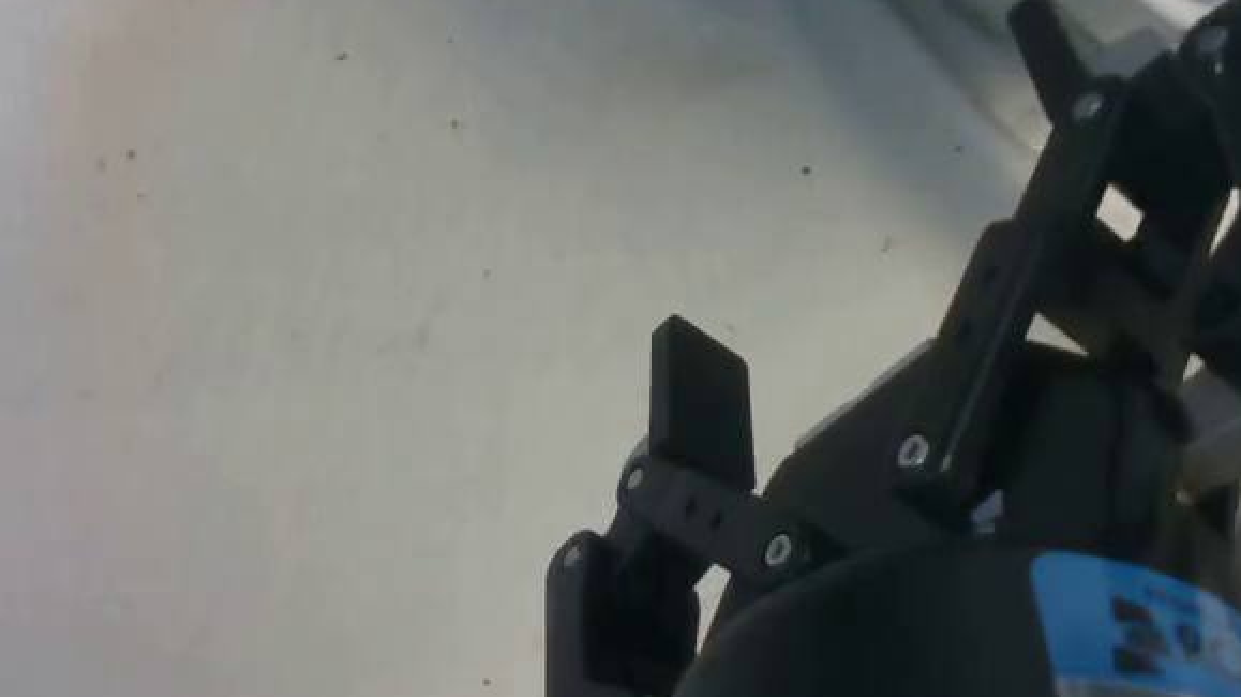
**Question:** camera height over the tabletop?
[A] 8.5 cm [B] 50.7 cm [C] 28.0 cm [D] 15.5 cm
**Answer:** [B] 50.7 cm

